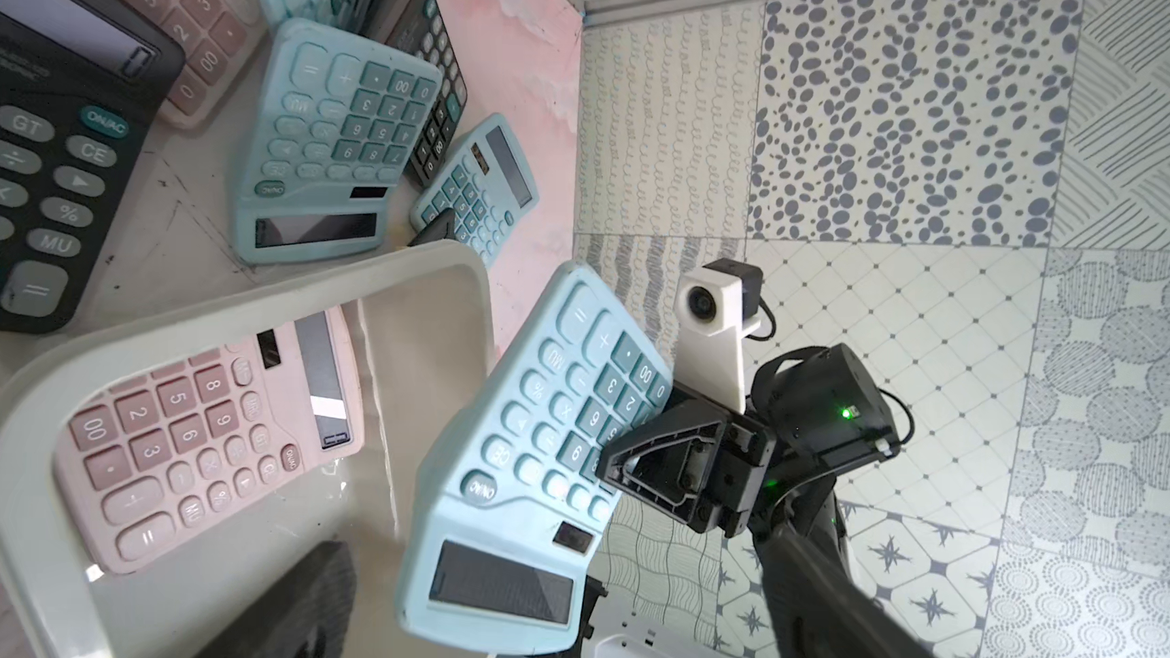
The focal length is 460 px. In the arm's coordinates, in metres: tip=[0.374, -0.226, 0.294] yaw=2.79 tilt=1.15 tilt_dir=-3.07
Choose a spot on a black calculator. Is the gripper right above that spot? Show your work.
Black calculator: pixel (44, 68)
Going straight down, the gripper lands at: (34, 400)
Offset right in the image ≈ 0.002 m
Offset up in the image ≈ 0.137 m
Image right, in the arm's axes = (cos(yaw), sin(yaw)) = (cos(2.79), sin(2.79)) = (-0.939, 0.344)
Image up, in the arm's axes = (-sin(yaw), cos(yaw)) = (-0.344, -0.939)
Move = offset right · image right + offset up · image up = 0.002 · (-0.939, 0.344) + 0.137 · (-0.344, -0.939) = (-0.049, -0.128) m
Target = tip + move = (0.374, -0.226) + (-0.049, -0.128) = (0.325, -0.354) m
Distance to move = √((-0.049)² + (-0.128)²) = 0.137 m
Lined up (within 0.02 m)? 0.137 ≥ 0.02, so no
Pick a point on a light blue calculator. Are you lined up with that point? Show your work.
Light blue calculator: pixel (510, 499)
Going straight down, the gripper lands at: (34, 400)
Offset right in the image ≈ 0.077 m
Offset up in the image ≈ -0.033 m
Image right, in the arm's axes = (cos(yaw), sin(yaw)) = (cos(2.79), sin(2.79)) = (-0.939, 0.344)
Image up, in the arm's axes = (-sin(yaw), cos(yaw)) = (-0.344, -0.939)
Move = offset right · image right + offset up · image up = 0.077 · (-0.939, 0.344) + (-0.033) · (-0.344, -0.939) = (-0.061, 0.057) m
Target = tip + move = (0.374, -0.226) + (-0.061, 0.057) = (0.313, -0.169) m
Distance to move = √((-0.061)² + 0.057²) = 0.083 m
Lined up (within 0.02 m)? 0.083 ≥ 0.02, so no
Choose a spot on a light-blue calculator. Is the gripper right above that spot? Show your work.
Light-blue calculator: pixel (347, 94)
Going straight down, the gripper lands at: (34, 400)
Offset right in the image ≈ 0.118 m
Offset up in the image ≈ 0.156 m
Image right, in the arm's axes = (cos(yaw), sin(yaw)) = (cos(2.79), sin(2.79)) = (-0.939, 0.344)
Image up, in the arm's axes = (-sin(yaw), cos(yaw)) = (-0.344, -0.939)
Move = offset right · image right + offset up · image up = 0.118 · (-0.939, 0.344) + 0.156 · (-0.344, -0.939) = (-0.164, -0.106) m
Target = tip + move = (0.374, -0.226) + (-0.164, -0.106) = (0.210, -0.332) m
Distance to move = √((-0.164)² + (-0.106)²) = 0.195 m
Lined up (within 0.02 m)? 0.195 ≥ 0.02, so no
